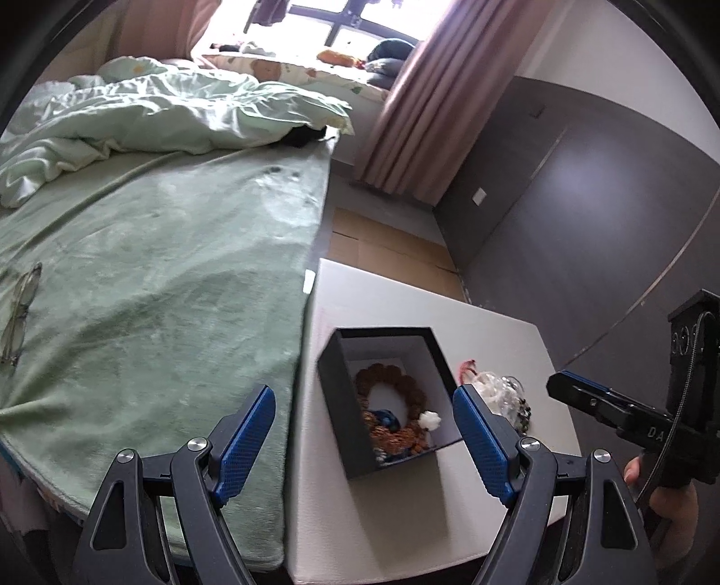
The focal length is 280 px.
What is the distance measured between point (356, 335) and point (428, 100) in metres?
1.54

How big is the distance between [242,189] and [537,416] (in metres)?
0.58

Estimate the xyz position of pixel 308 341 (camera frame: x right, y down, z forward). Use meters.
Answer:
(-0.054, 0.029, 0.275)

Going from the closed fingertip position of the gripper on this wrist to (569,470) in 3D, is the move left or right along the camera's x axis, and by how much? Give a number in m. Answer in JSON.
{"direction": "right", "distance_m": 0.064}

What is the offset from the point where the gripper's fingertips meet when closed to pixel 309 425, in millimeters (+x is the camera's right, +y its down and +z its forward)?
(-44, 60, 86)

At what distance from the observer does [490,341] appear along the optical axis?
0.39m

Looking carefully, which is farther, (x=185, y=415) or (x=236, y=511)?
(x=185, y=415)

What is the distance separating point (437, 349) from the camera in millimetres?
255

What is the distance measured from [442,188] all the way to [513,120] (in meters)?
0.67

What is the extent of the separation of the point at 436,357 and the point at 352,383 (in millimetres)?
99

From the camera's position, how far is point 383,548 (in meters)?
0.16

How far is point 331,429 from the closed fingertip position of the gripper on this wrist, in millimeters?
114

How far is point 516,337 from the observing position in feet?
1.40

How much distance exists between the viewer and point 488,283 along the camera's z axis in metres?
1.14

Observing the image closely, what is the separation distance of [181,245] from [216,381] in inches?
7.14

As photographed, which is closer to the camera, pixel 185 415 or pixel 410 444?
pixel 185 415

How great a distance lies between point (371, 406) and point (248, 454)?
0.569 feet

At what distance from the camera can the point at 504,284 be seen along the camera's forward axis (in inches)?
40.78

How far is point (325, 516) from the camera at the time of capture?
0.17 m

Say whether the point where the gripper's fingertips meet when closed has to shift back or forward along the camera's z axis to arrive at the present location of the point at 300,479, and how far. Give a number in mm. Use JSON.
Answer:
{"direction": "forward", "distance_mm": 52}

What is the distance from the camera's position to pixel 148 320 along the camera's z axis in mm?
207

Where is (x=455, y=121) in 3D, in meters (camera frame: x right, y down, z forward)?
(0.542, -1.111, 1.259)

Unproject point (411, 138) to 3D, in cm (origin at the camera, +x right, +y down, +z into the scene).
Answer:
(27.8, -98.4, 132.2)

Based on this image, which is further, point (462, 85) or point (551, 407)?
point (462, 85)

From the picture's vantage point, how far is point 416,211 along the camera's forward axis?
1.72m

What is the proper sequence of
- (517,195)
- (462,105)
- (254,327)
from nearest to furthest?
(254,327), (517,195), (462,105)

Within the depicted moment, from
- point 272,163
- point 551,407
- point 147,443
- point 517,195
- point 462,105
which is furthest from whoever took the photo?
point 462,105
